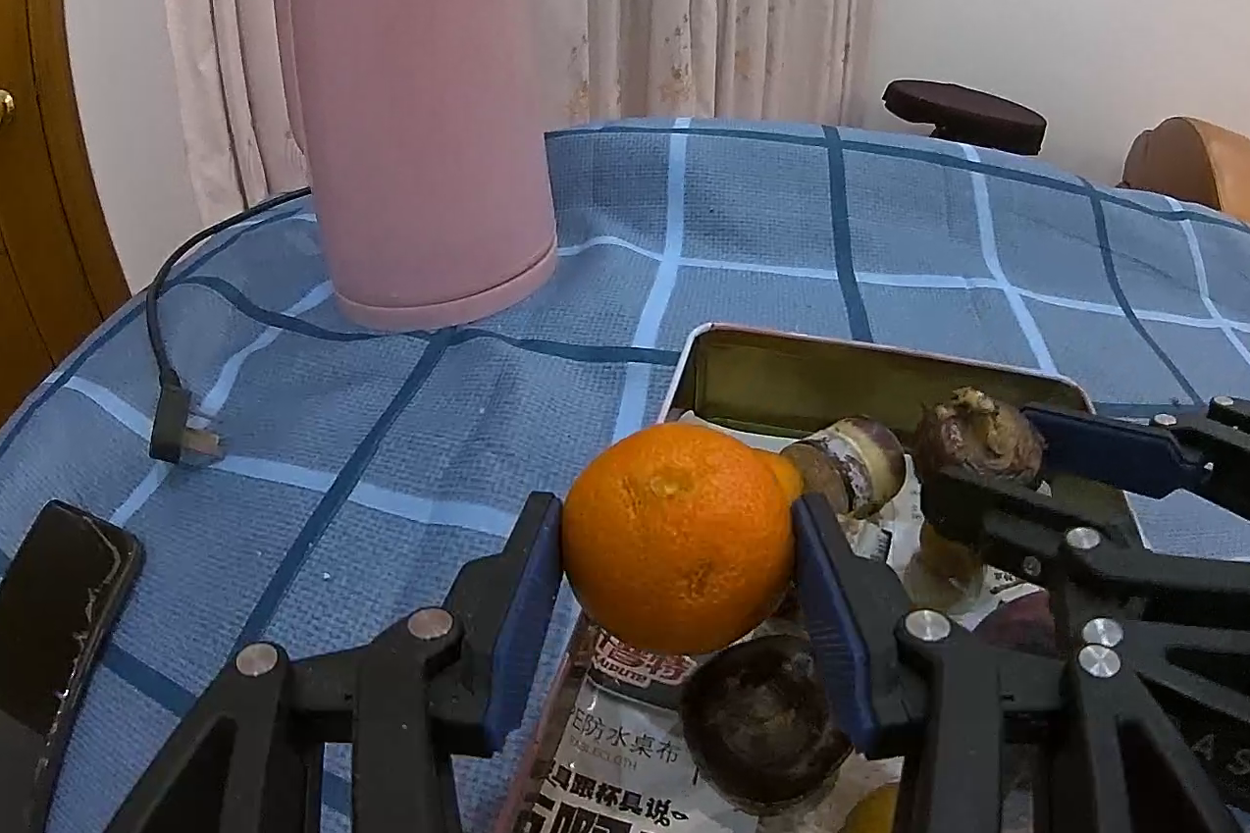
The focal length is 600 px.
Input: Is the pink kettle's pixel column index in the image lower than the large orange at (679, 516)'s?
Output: Yes.
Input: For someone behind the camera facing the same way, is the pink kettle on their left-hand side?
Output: Yes.
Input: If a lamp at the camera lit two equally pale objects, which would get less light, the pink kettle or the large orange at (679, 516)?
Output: The pink kettle.
